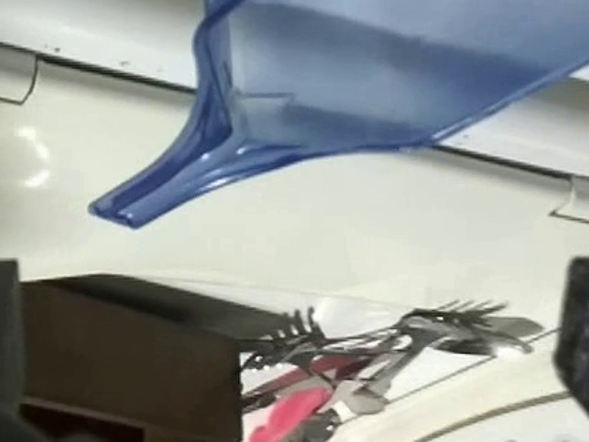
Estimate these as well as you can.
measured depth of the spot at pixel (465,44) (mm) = 201
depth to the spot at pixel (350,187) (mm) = 367
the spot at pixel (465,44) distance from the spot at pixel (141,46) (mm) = 122
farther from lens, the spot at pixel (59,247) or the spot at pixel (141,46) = spot at pixel (59,247)
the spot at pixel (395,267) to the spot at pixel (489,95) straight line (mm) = 226
